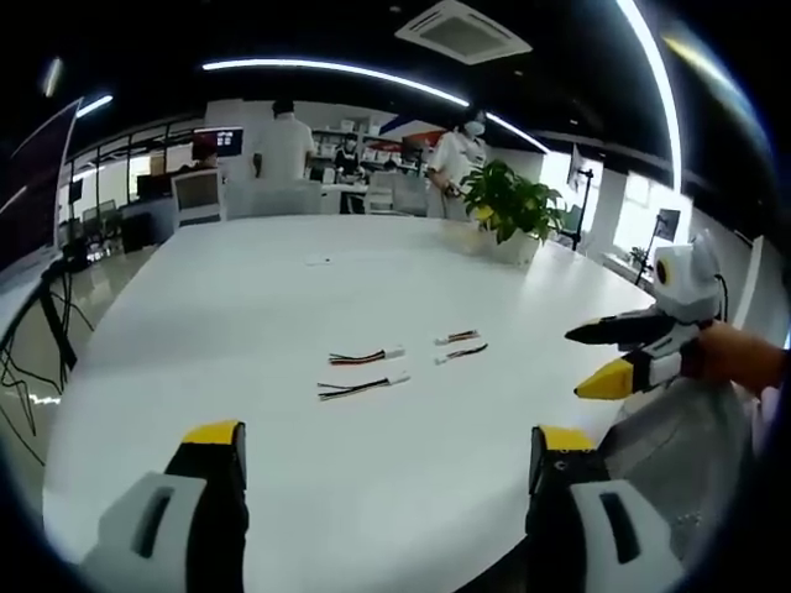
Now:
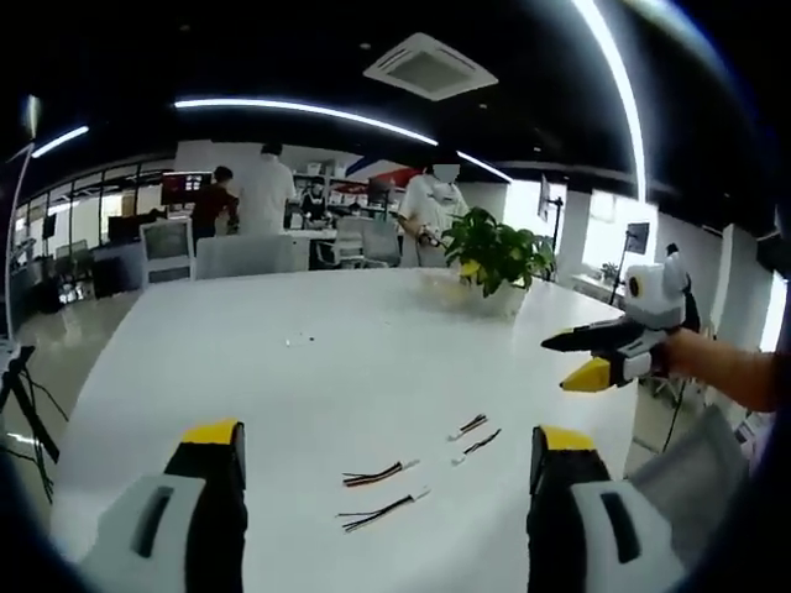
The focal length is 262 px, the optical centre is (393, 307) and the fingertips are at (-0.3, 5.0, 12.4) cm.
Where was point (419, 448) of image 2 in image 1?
[405, 342]
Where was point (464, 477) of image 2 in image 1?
[445, 375]
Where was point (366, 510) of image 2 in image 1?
[344, 385]
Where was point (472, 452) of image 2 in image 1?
[457, 357]
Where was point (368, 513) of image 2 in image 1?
[345, 387]
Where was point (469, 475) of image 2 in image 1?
[450, 375]
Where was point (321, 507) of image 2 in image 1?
[304, 378]
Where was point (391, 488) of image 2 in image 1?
[371, 370]
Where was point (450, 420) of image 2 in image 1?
[440, 328]
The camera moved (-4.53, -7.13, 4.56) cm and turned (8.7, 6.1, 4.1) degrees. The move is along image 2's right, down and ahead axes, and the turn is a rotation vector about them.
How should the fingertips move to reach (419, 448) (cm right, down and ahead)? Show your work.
In image 1: (405, 342)
Lens distortion: too large to triangulate
Depth ≈ 28.7 cm
Right of the camera ≈ 3.1 cm
Down from the camera ≈ 17.3 cm
From the fingertips = (right, down, depth) − fingertips = (3.1, 17.3, 28.7) − (-0.3, 5.0, 12.4) = (3.4, 12.3, 16.3) cm
Would the fingertips close on that exact spot? no
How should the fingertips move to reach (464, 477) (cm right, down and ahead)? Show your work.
In image 1: (445, 375)
Lens distortion: too large to triangulate
Depth ≈ 24.5 cm
Right of the camera ≈ 8.0 cm
Down from the camera ≈ 19.4 cm
From the fingertips = (right, down, depth) − fingertips = (8.0, 19.4, 24.5) − (-0.3, 5.0, 12.4) = (8.3, 14.4, 12.1) cm
Would the fingertips close on that exact spot? no
